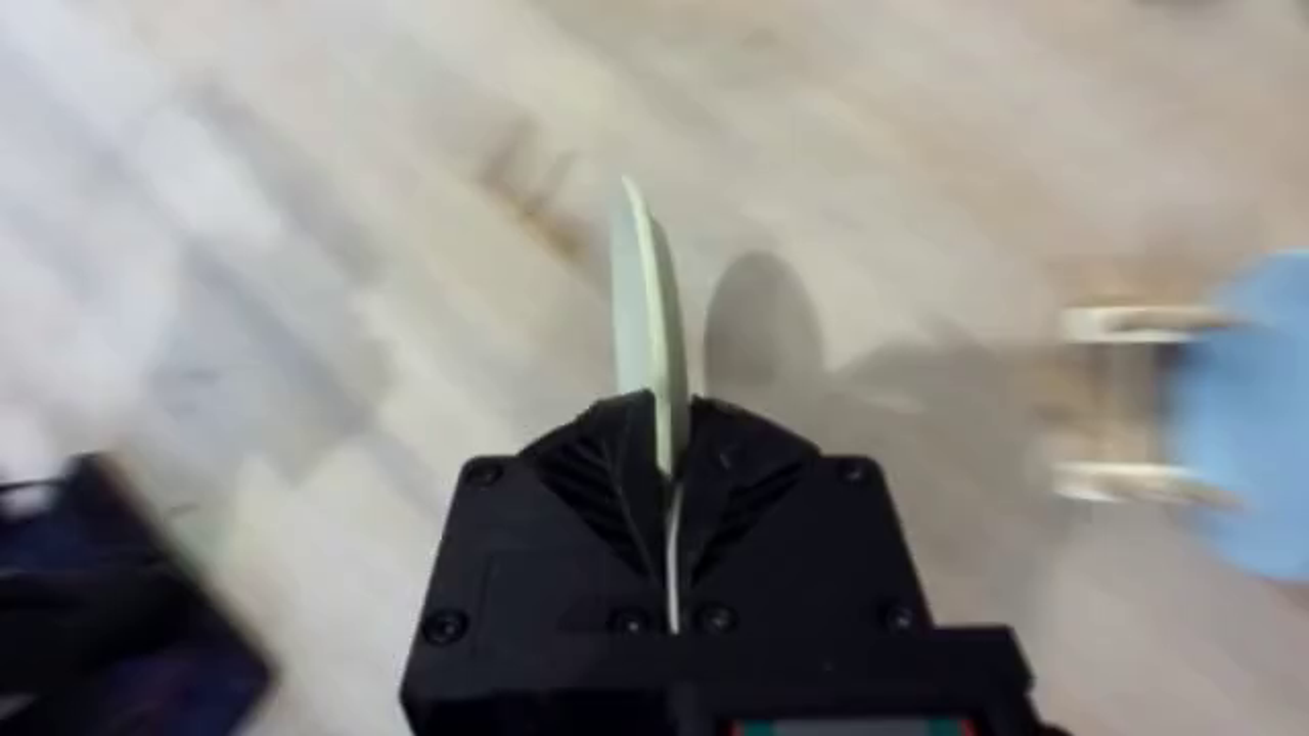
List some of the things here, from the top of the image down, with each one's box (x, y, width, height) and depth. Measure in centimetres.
- light blue stool: [1164, 251, 145, 330], 27.7 cm
- black object: [0, 456, 270, 280], 36.9 cm

